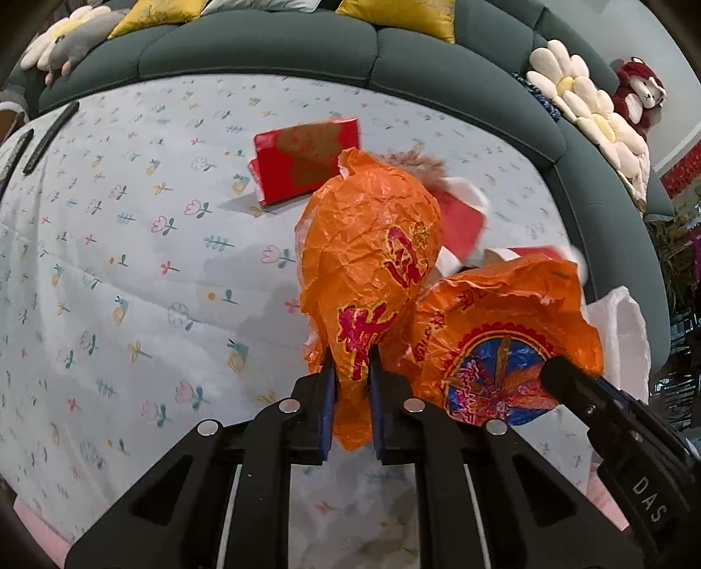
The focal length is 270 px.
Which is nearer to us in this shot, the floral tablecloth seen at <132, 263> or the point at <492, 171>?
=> the floral tablecloth seen at <132, 263>
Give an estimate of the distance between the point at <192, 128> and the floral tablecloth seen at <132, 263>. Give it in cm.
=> approximately 15.7 centimetres
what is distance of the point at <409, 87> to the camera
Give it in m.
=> approximately 0.552 metres
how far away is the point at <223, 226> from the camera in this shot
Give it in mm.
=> approximately 181 millimetres
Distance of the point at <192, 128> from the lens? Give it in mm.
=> approximately 210 millimetres
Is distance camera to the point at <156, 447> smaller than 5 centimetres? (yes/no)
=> no
